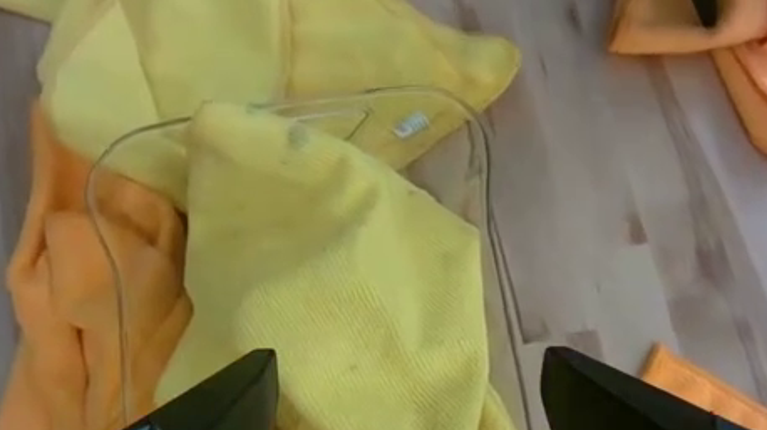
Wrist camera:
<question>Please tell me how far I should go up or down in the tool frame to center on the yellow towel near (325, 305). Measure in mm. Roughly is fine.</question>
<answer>25 mm down</answer>
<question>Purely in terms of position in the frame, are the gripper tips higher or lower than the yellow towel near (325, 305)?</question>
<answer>lower</answer>
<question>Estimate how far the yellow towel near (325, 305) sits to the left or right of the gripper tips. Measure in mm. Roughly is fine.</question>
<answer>29 mm left</answer>
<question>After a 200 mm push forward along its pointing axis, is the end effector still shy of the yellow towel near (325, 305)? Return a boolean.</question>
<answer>false</answer>
